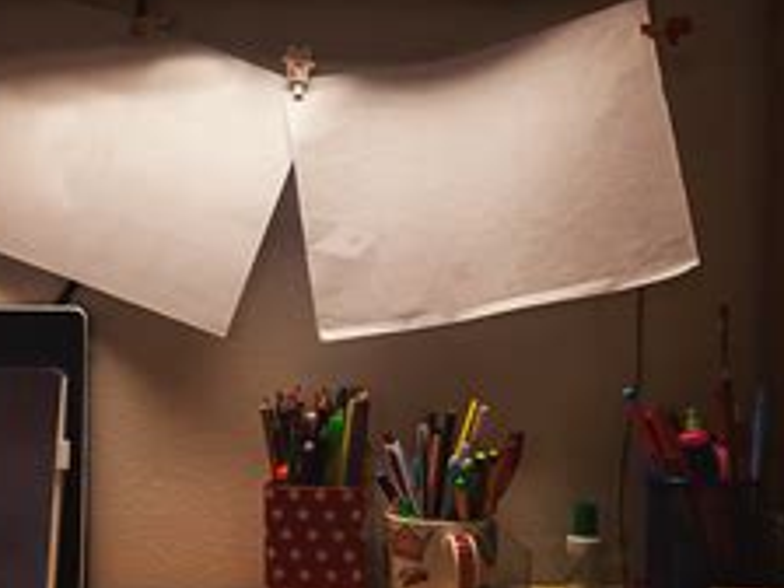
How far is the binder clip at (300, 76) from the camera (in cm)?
106.2
